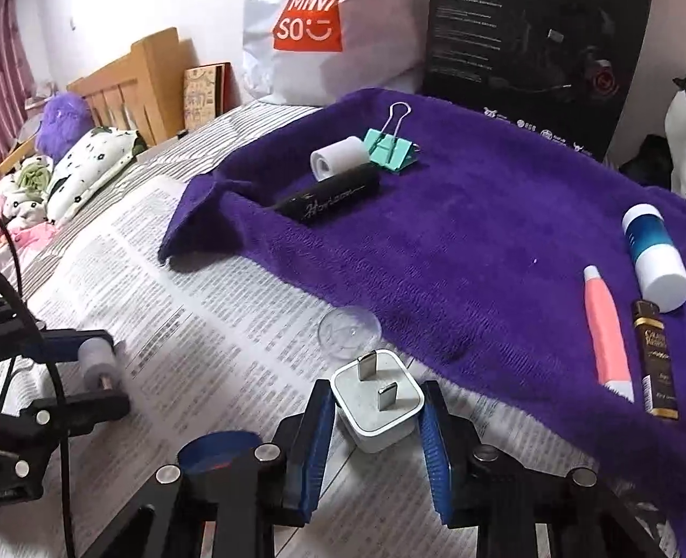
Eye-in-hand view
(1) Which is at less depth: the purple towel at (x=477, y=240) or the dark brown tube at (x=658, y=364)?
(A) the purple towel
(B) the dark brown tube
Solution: (B)
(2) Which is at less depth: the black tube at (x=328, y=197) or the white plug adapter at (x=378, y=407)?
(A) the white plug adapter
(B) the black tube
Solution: (A)
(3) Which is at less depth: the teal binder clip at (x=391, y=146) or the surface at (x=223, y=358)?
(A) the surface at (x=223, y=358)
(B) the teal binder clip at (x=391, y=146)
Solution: (A)
